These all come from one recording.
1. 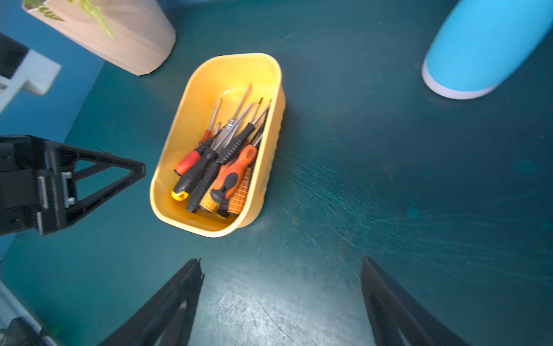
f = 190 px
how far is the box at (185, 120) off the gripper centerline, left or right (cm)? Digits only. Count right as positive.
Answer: -15.1
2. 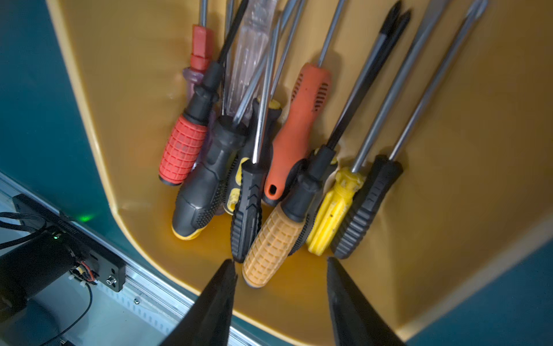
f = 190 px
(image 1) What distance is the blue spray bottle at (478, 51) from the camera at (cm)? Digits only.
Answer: 19.2
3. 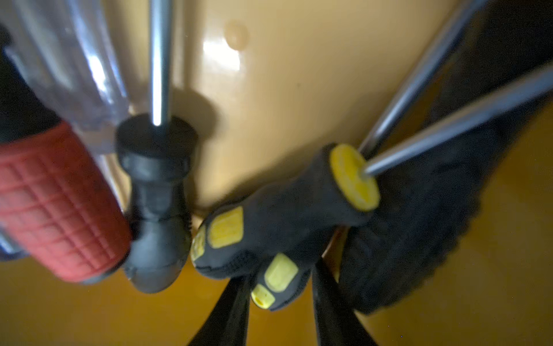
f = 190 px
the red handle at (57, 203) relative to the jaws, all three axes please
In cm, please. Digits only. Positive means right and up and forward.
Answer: [-6.0, +5.6, -2.0]
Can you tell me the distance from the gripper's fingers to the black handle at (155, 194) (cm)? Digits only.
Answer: 6.6
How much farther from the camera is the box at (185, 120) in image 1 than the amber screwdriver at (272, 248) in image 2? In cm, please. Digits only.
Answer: 20.9
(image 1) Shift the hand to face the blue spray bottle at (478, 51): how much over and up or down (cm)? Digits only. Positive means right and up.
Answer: [+20.0, +9.8]
